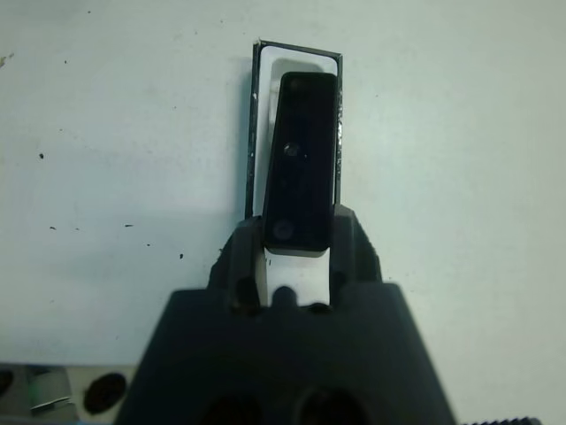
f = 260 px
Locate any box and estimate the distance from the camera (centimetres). 263,114, 13 cm
